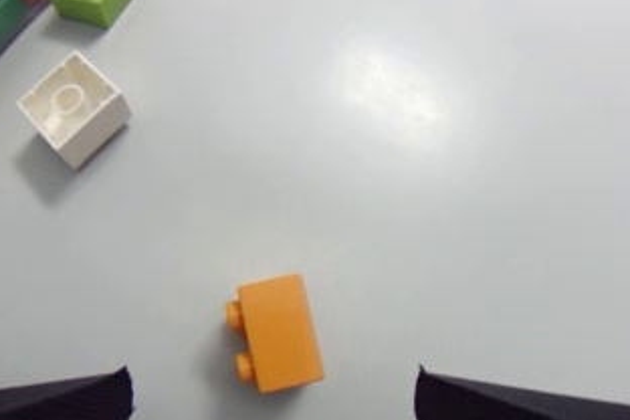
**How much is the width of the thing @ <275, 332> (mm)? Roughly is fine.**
about 20 mm

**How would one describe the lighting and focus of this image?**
The image is brightly lit and slightly soft in focus, with a glare reflecting off the surface.

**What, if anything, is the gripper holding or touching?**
The gripper does not appear to be holding or touching anything.

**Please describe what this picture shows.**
The picture shows several toy building bricks of different colours resting on a pale, smooth surface, with two dark gripper fingers visible at the bottom edge.

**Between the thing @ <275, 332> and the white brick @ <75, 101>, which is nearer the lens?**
the thing @ <275, 332>

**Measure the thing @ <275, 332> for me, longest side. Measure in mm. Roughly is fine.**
about 32 mm

